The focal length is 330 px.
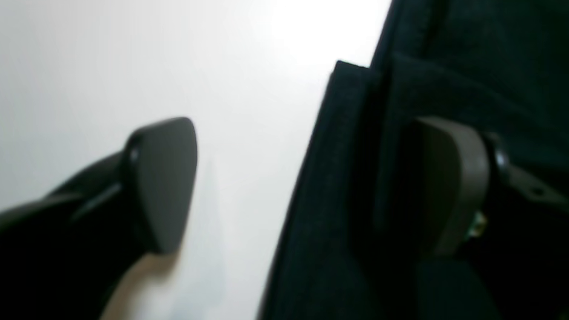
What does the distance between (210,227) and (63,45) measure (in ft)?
0.329

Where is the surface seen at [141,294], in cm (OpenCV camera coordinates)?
(-5.9, 5.6, 14.0)

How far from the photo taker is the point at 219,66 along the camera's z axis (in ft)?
0.472

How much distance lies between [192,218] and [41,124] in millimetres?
75

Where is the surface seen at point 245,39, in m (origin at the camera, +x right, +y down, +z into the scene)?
(-0.017, -0.052, 0.144)

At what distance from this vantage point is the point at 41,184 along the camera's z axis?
0.468ft

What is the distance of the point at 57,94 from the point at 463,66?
0.168m

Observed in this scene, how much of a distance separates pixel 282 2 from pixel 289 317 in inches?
5.04

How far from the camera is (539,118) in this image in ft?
0.415

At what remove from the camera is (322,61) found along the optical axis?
0.469 feet

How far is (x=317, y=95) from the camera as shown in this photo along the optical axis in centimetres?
14.2

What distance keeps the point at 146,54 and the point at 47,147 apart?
0.057 m

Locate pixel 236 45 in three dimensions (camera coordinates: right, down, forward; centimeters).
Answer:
(-2.0, -5.0, 14.4)

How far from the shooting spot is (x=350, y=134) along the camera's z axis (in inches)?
4.81

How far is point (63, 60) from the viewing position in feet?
0.475

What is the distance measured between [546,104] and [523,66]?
0.061 ft

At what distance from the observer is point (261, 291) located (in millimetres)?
140

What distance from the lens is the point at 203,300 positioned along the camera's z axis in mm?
140
